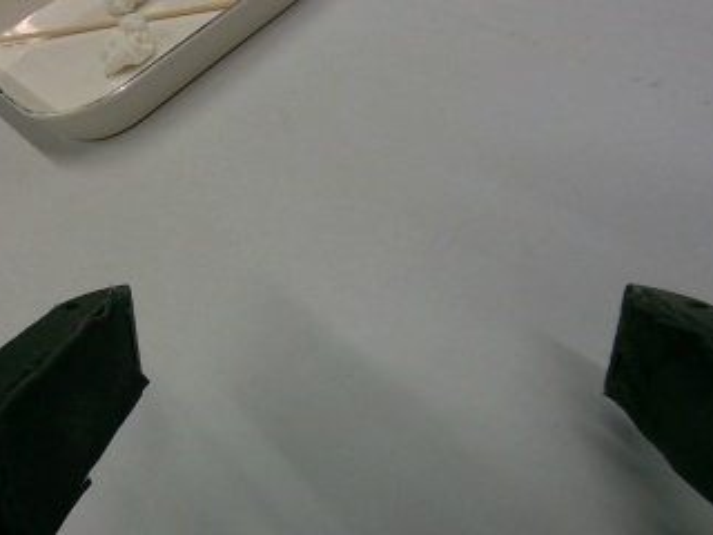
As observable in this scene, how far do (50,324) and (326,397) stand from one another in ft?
0.20

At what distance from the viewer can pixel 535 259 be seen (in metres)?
0.13

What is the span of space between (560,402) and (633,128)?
0.288 feet

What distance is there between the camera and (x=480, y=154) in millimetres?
148

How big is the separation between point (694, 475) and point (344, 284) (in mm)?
81

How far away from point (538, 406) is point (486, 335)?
19 mm

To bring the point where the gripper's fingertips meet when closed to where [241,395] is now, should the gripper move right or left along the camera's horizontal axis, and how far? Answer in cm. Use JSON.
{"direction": "left", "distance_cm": 3.0}

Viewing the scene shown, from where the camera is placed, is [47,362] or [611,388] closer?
[47,362]

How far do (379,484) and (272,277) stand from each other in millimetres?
61

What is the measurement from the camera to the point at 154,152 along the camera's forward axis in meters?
0.17

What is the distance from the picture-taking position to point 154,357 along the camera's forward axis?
0.13 metres

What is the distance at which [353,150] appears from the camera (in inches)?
6.19

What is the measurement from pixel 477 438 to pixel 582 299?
42mm

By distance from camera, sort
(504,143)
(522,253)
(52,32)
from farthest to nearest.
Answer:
1. (52,32)
2. (504,143)
3. (522,253)

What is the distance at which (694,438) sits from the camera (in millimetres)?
72

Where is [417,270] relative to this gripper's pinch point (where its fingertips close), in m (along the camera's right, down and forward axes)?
(0.014, -0.006, 0.016)

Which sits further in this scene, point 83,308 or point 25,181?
point 25,181

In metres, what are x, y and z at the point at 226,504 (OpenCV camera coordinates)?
(-0.028, 0.051, 0.103)

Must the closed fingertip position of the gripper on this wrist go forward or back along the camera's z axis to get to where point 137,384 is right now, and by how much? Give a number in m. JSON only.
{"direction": "back", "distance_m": 0.030}

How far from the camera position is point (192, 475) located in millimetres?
107

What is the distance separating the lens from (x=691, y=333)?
7.0 cm

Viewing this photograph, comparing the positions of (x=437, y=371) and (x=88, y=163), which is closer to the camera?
(x=437, y=371)

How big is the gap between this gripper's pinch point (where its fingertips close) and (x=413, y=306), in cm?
1.6

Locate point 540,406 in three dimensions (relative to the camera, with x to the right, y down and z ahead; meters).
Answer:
(0.039, 0.030, 0.106)

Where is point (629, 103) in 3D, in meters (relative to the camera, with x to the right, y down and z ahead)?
(0.082, -0.049, 0.150)

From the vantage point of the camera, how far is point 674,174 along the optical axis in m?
0.13

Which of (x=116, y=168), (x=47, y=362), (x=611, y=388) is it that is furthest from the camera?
(x=116, y=168)
